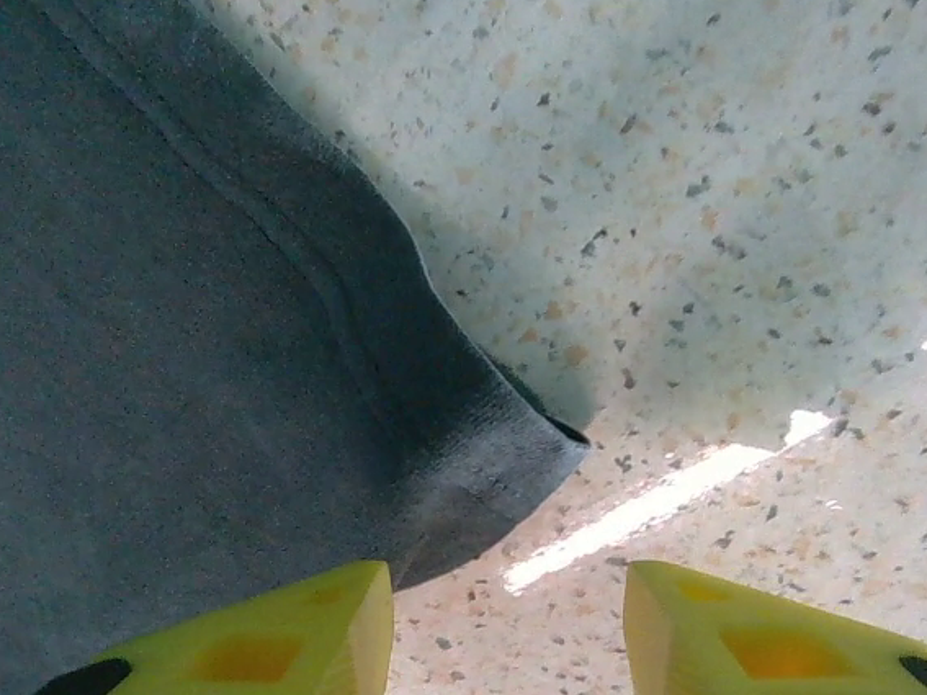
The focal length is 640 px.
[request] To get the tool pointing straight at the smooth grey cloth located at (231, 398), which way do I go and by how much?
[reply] left 0.057m and up 0.006m
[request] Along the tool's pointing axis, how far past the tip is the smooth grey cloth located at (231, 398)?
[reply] 0.046m
